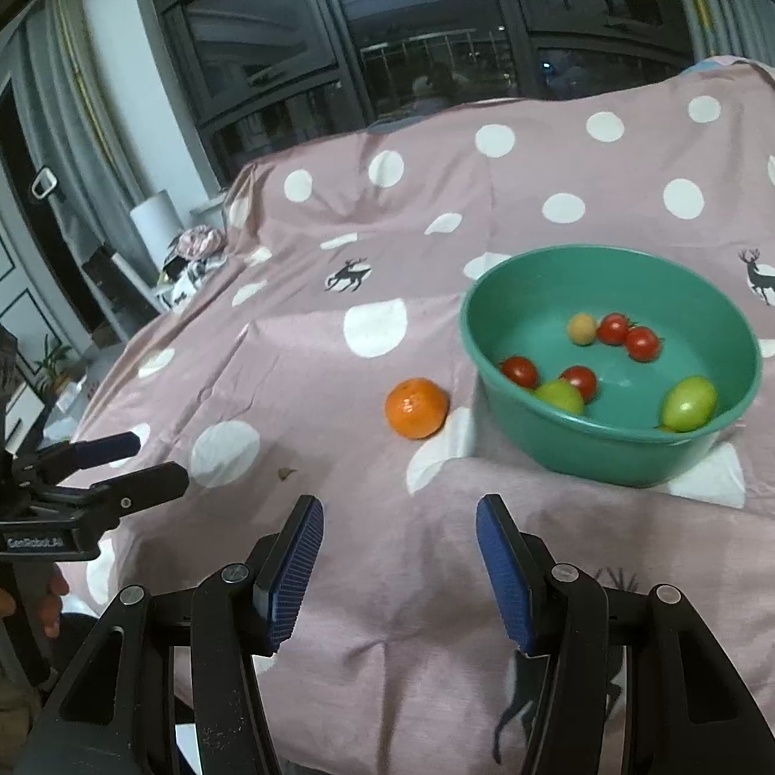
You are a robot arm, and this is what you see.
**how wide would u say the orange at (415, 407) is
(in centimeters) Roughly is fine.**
about 4 cm

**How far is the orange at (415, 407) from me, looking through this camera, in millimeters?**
about 245 mm

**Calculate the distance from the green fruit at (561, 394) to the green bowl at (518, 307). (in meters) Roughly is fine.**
about 0.10 m

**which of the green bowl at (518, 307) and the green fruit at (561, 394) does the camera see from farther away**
the green bowl

